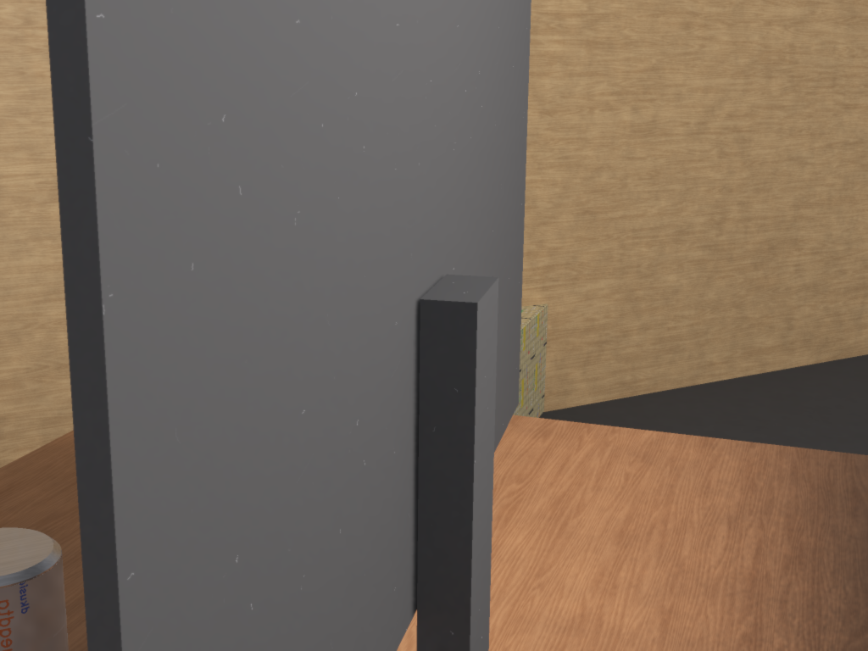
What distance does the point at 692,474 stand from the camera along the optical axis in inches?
42.57

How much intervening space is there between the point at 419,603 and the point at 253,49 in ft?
1.020

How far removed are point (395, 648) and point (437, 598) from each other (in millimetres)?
37

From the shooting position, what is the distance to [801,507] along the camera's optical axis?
100.9 cm

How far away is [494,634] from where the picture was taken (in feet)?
2.590

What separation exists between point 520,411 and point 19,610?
293.4 centimetres

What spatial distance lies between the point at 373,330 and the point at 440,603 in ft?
0.531

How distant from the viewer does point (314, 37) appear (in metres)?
0.349

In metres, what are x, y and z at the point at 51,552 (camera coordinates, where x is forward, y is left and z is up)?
(0.650, 0.211, -0.125)

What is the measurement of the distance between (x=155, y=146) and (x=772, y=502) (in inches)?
34.10

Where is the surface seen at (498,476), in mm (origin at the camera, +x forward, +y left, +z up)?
(1069, -59, -137)

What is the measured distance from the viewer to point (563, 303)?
379.4cm

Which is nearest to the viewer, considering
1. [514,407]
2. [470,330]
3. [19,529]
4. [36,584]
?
[470,330]

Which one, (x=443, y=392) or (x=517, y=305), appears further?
(x=517, y=305)

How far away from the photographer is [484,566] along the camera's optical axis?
0.566 metres

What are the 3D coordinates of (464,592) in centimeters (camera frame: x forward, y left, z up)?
(53.3, -1.4, -12.0)

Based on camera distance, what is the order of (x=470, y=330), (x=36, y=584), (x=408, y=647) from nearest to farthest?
(x=470, y=330) → (x=36, y=584) → (x=408, y=647)

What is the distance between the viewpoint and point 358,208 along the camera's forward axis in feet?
1.335

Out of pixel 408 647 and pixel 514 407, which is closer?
pixel 408 647

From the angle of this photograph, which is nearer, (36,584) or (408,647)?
(36,584)

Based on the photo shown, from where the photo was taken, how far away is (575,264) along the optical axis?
12.413ft

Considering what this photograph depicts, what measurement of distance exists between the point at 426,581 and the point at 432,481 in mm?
49

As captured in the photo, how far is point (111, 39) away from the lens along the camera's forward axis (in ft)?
0.751
